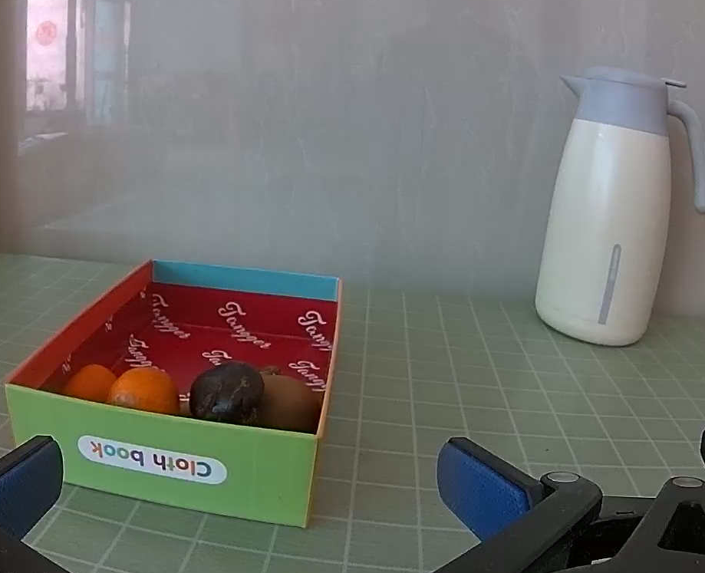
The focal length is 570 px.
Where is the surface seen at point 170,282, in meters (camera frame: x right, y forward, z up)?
(-0.163, 0.498, 0.004)

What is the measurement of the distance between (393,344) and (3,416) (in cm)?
33.6

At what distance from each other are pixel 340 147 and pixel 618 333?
0.371 metres

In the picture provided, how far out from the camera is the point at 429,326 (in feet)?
1.869

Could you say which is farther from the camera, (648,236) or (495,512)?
(648,236)

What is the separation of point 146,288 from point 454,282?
1.204 ft

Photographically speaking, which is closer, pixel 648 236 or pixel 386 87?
pixel 648 236

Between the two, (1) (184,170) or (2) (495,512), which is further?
(1) (184,170)

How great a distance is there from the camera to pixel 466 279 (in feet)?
2.256

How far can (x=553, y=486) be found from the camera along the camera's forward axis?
99mm

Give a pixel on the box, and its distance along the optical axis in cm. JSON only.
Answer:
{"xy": [175, 464], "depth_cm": 26.9}

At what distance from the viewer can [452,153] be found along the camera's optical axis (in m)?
0.647

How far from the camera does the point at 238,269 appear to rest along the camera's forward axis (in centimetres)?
49.7

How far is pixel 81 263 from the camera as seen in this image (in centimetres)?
64.6

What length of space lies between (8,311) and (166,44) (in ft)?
1.212

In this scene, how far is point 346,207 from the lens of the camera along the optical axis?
0.673 metres

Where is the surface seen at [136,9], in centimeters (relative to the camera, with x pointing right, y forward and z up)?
(-25.4, 61.5, 34.8)

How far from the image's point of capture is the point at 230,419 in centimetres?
28.1
